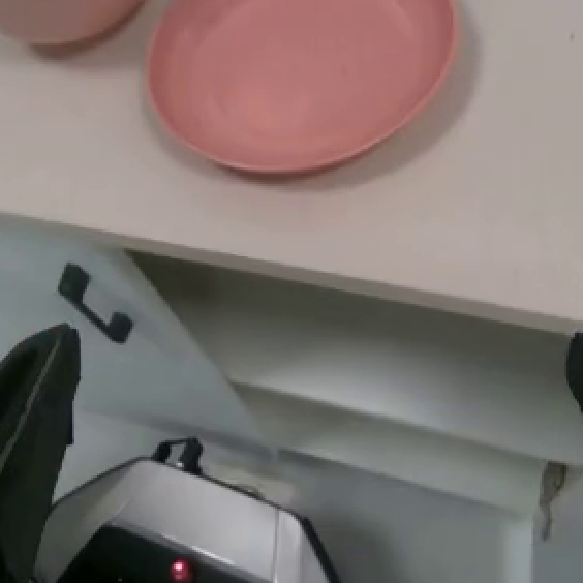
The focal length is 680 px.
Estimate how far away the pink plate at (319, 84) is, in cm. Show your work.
Actual span: about 16.3 cm
Endpoints: (149, 84), (439, 84)
Span in pixels = 439 - 149 = 290 px
Distance from the camera = focal length * actual span / span in pixels = 680 * 16.3 / 290 = 38.2 cm
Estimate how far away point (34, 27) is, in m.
0.38
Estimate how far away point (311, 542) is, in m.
0.99
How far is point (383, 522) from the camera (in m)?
1.05
